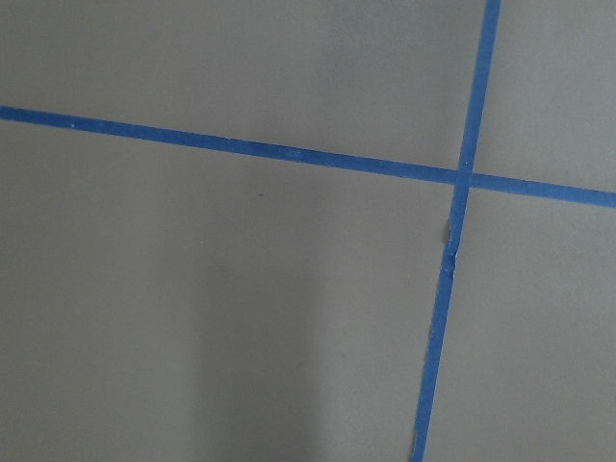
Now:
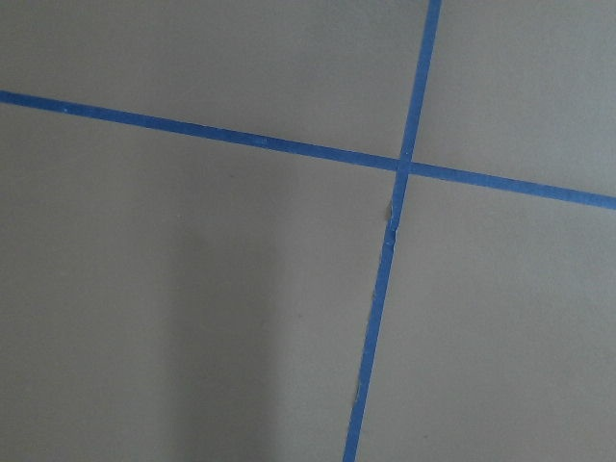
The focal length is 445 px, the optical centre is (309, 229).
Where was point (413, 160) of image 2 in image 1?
[474, 171]
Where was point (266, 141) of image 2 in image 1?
[299, 153]
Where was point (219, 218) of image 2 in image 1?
[248, 245]
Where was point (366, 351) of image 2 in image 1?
[422, 397]
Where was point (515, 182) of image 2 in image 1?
[599, 193]
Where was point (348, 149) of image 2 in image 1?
[397, 160]
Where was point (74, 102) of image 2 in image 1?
[82, 116]
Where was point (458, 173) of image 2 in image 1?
[529, 185]
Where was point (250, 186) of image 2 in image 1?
[283, 206]
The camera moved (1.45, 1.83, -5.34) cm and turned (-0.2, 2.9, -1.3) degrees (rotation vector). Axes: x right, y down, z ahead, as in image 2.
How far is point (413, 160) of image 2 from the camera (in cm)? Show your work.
Match in image 1: (474, 171)
Lens distortion: small
Without the rotation = (474, 171) rotated by (0.2, -2.9, 1.3) degrees = (450, 174)
Parallax in x = 450 - 413 = 37 px
Pixels from centre = 450 - 309 = 141 px
Depth = (focal length * move right - pixels from centre * move ahead) / parallax = (445 * 1.45 - 141 * (-5.34)) / 37 = (645.25 - (-752.94)) / 37 = 1398.19 / 37 = 37.8 cm
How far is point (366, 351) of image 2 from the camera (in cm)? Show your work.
Match in image 1: (422, 397)
Lens distortion: small
Without the rotation = (422, 397) rotated by (0.2, -2.9, 1.3) degrees = (394, 396)
Parallax in y = 396 - 351 = 45 px
Pixels from centre = 396 - 229 = 167 px
Depth = (focal length * move down - pixels from centre * move ahead) / parallax = (445 * 1.83 - 167 * (-5.34)) / 45 = (814.35 - (-891.78)) / 45 = 1706.13 / 45 = 37.9 cm
